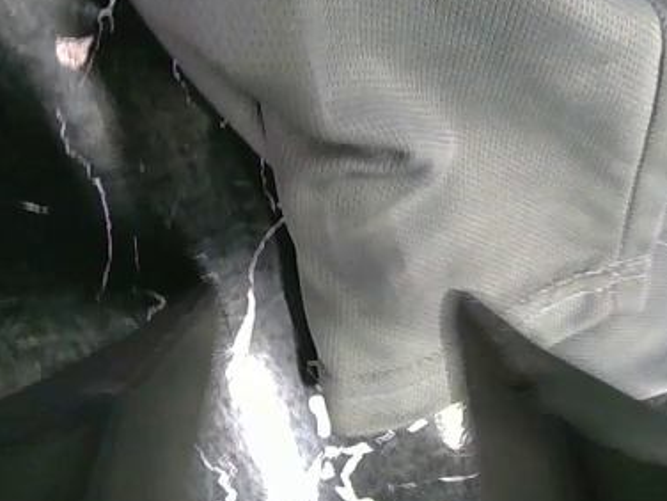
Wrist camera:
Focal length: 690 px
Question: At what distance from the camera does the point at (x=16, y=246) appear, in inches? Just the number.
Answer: 5.1

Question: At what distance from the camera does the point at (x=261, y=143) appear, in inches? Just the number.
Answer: 5.2

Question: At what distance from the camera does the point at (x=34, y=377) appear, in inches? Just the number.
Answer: 5.6

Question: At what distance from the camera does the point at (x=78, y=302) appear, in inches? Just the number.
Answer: 5.5

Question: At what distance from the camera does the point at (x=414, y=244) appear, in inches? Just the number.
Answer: 6.2

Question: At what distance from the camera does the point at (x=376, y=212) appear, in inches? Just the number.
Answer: 5.8

